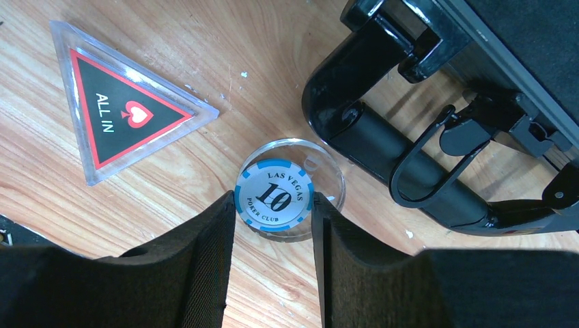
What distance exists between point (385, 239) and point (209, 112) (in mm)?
126

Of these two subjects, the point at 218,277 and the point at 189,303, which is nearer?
the point at 189,303

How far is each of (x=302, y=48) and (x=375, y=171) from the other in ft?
0.218

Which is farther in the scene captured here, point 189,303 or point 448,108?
point 448,108

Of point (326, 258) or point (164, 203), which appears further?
point (164, 203)

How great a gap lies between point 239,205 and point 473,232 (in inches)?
4.92

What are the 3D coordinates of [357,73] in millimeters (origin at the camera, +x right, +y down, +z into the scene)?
(25, -31, 103)

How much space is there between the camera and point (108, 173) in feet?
0.452

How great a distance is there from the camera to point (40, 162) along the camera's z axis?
14.2 cm

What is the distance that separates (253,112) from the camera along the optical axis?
0.464 feet

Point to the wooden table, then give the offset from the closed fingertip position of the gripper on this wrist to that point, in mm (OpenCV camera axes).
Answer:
[204,54], offset (-31, -67, -20)

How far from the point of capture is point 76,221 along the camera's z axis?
0.156 m

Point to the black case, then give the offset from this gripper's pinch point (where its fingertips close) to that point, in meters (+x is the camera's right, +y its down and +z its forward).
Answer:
(526, 40), offset (0.078, -0.056, -0.062)

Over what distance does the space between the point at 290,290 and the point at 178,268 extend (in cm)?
13.2

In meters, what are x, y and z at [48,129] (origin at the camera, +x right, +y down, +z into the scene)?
(-0.112, -0.015, 0.136)

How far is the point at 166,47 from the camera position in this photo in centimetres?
12.7

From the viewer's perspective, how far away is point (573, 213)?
121mm

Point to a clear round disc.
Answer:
(332, 180)

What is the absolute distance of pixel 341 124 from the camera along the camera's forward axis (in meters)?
0.124

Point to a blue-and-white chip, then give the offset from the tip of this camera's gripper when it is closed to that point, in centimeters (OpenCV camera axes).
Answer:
(274,197), offset (0.0, -0.3, -1.0)

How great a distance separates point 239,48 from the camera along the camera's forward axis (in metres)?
0.130
